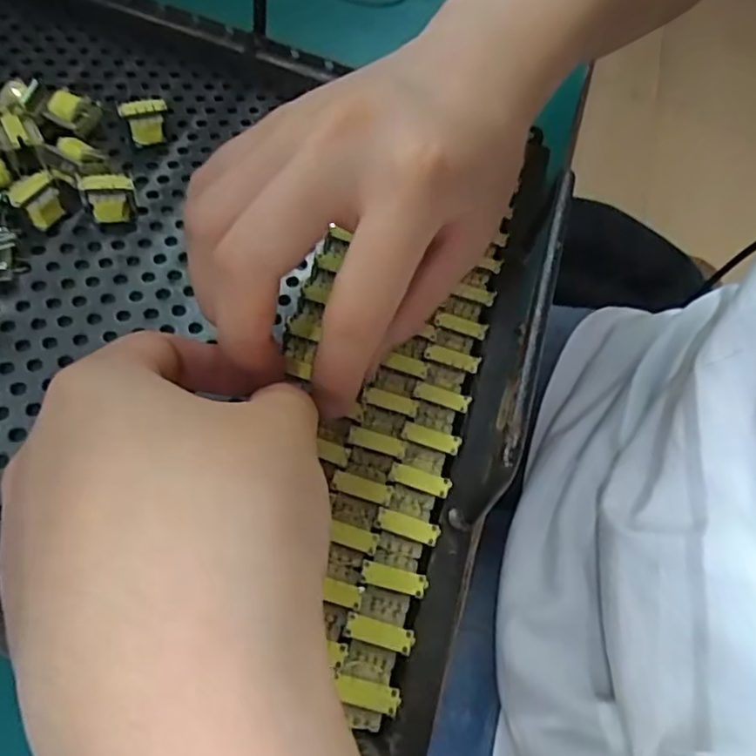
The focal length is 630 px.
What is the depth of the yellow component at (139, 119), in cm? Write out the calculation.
Opposite edges: (117, 110), (167, 110)
Actual size ≈ 2.2 cm
Size in the image = 167 − 117 = 50 px
Distance = focal length × actual size / size in the image = 630 × 2.2 / 50 = 27.7 cm
